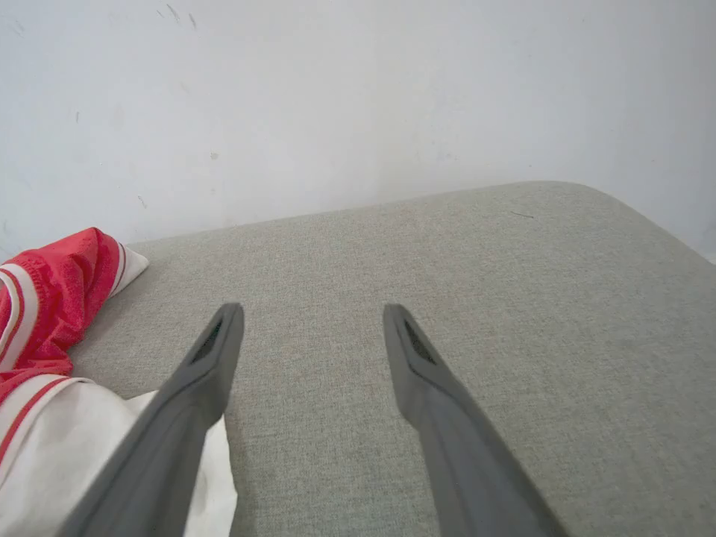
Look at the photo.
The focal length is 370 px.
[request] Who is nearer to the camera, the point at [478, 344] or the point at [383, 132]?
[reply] The point at [478, 344].
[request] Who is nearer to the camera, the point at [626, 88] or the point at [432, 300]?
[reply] The point at [432, 300].
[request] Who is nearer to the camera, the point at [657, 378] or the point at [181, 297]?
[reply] The point at [657, 378].
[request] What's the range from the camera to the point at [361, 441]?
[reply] 18.7 centimetres.
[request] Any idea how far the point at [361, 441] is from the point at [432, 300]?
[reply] 11.5 centimetres.
